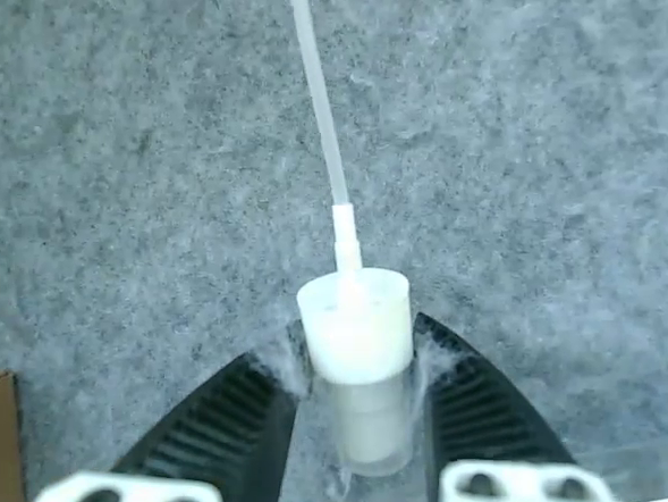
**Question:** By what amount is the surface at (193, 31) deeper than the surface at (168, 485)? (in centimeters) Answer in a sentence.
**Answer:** In this image, the surface at (193, 31) is behind the surface at (168, 485) by roughly 8.5 cm.

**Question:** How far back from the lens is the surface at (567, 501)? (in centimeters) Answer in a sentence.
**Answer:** In this image, the depth of the surface at (567, 501) is roughly 7.3 cm.

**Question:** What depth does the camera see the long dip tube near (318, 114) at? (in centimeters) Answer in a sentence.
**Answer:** From the viewpoint of this photo, the long dip tube near (318, 114) is 16.1 cm away.

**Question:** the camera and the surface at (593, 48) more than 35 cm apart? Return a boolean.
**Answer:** false

